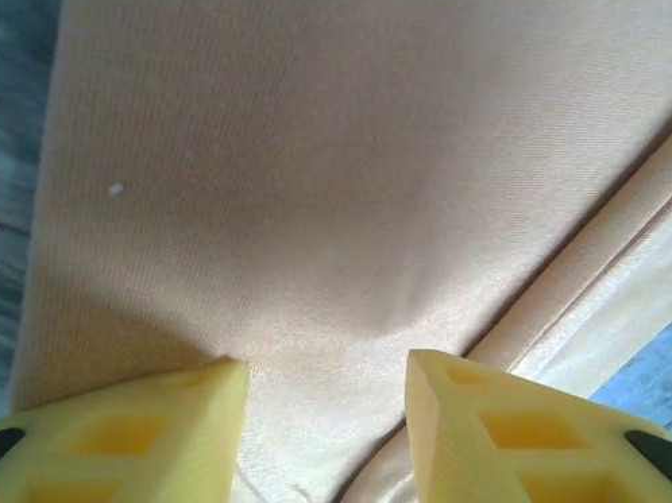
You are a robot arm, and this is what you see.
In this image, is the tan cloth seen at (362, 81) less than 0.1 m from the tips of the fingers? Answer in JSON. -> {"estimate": true}
